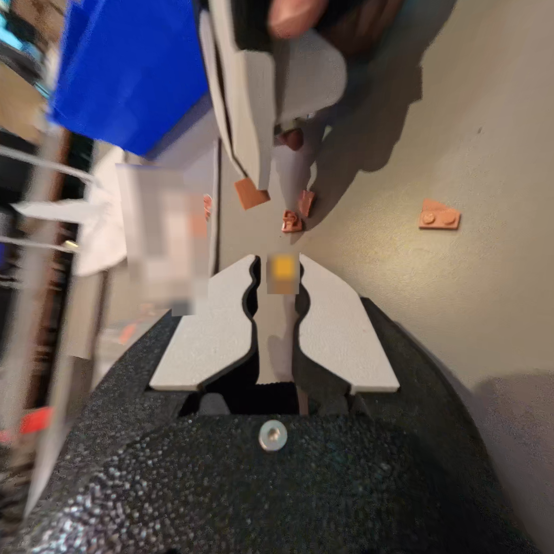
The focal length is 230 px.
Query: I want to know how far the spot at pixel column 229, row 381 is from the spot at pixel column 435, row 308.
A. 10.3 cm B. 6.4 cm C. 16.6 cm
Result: A
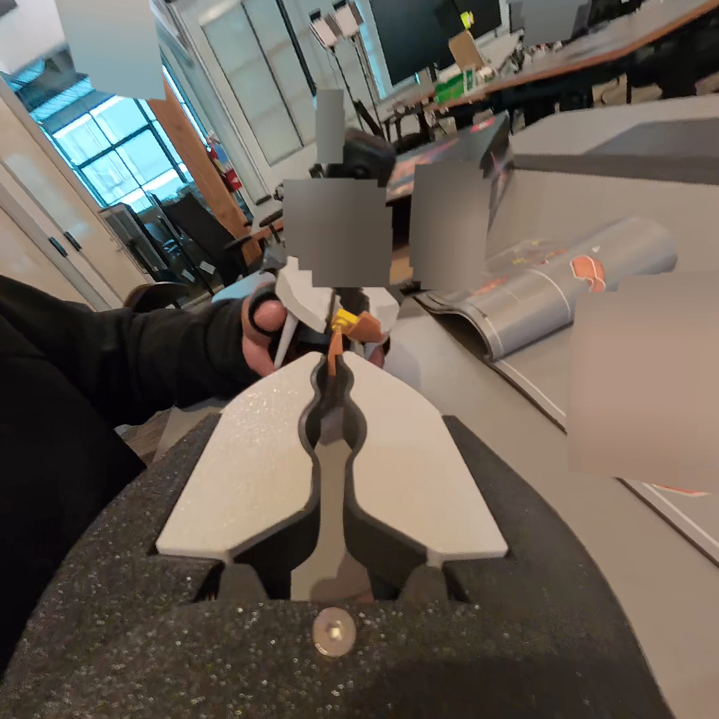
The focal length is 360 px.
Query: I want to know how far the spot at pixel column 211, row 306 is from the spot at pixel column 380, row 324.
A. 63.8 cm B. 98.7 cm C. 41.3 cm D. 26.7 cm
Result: D
